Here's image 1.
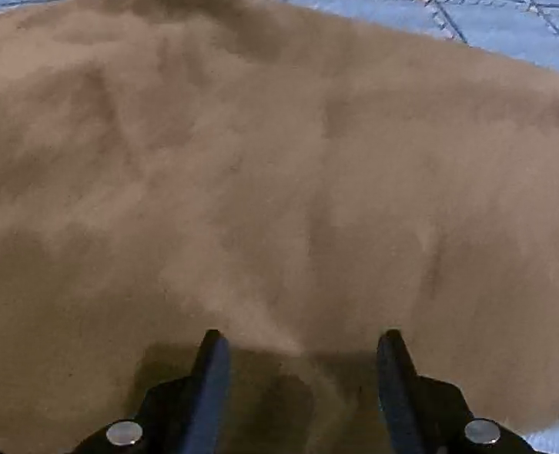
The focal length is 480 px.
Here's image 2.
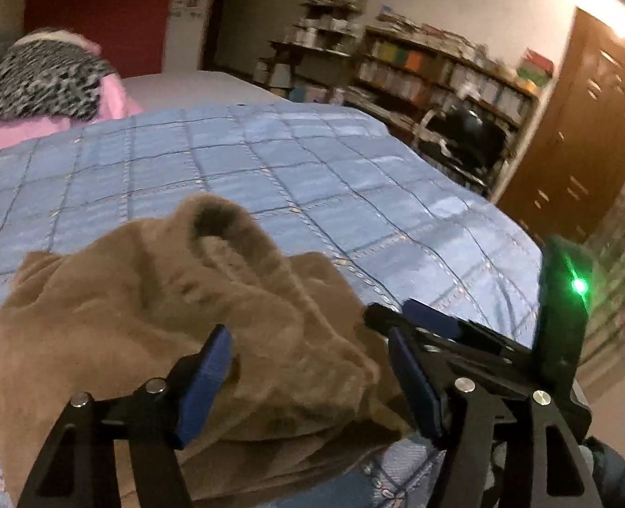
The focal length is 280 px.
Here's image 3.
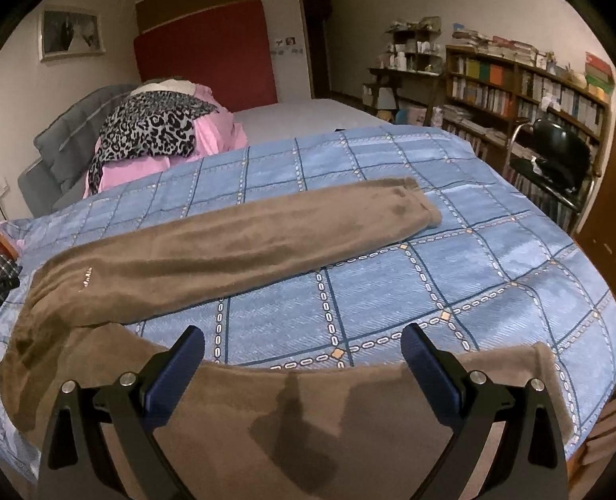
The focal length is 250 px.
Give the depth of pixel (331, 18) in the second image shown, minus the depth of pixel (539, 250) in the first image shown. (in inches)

82.7 inches

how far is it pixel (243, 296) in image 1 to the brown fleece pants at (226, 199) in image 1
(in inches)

1.6 inches

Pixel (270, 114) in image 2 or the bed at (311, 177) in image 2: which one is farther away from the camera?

Pixel (270, 114) in image 2

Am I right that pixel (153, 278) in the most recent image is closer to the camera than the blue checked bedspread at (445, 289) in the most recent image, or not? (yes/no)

No

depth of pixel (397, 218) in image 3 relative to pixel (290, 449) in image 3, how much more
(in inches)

8.8 inches

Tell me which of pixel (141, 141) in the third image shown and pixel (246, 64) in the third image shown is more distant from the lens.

Pixel (246, 64) in the third image shown

